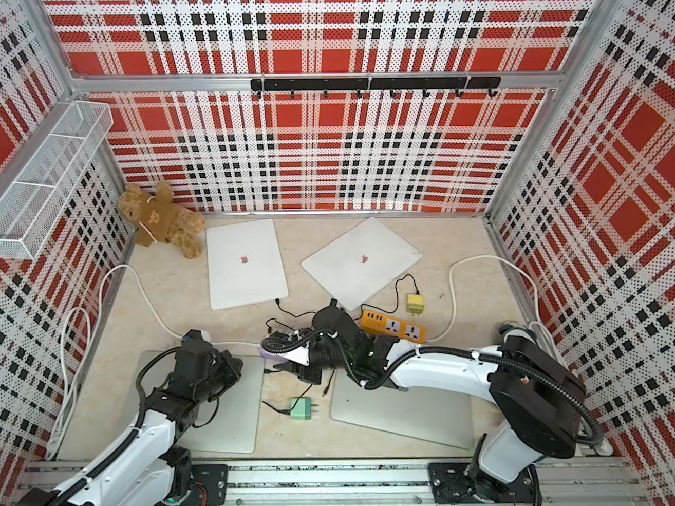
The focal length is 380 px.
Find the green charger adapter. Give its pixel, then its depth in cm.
(303, 407), 82.7 cm
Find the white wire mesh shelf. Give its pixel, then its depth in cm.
(27, 207), 72.5 cm
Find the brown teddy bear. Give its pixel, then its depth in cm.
(156, 217), 111.7 cm
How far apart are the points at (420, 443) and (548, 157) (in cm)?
80.3
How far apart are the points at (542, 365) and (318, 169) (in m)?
0.833
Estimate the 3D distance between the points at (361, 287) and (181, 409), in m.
0.583
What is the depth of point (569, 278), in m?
0.936
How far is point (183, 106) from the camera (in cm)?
98.0
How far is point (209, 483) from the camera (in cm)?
74.7
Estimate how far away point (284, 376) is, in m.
0.895
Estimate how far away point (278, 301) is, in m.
1.025
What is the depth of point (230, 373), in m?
0.773
